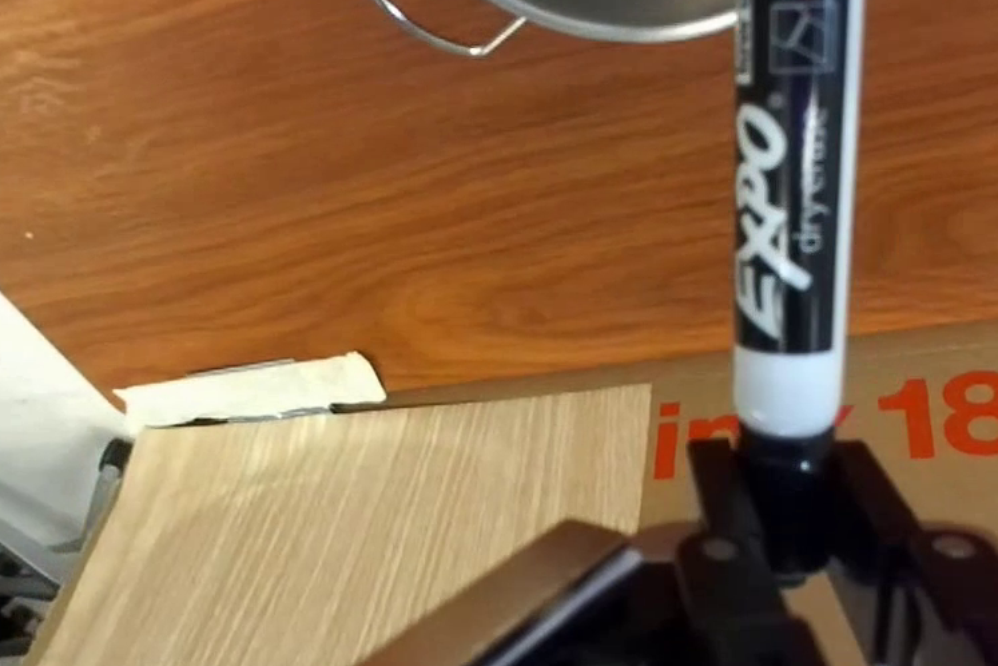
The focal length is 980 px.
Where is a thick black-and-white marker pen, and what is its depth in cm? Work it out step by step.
Pixel: (802, 258)
Endpoints: (735, 188), (852, 190)
Span in pixels = sqrt((852 - 735)**2 + (190 - 188)**2) = 117 px
Physical span ~ 1.6 cm
Distance = focal length * physical span / span in pixels = 980 * 1.6 / 117 = 13.4 cm
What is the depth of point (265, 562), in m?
0.341
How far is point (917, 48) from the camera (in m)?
0.243
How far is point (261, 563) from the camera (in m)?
0.341
